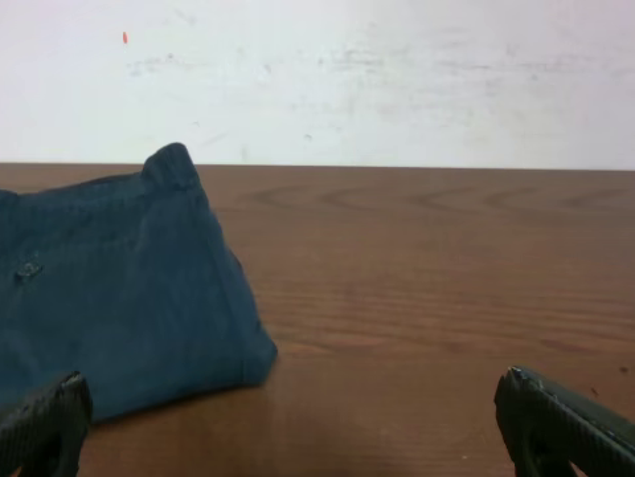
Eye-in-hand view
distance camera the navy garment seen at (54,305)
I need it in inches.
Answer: 9.9 inches
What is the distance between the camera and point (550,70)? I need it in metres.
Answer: 0.563 metres
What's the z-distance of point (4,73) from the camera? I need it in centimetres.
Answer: 52.8 centimetres
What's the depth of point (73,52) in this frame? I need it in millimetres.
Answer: 519 millimetres
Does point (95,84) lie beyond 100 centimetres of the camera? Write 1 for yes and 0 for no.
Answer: 0
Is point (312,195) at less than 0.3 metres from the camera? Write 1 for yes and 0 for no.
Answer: 0
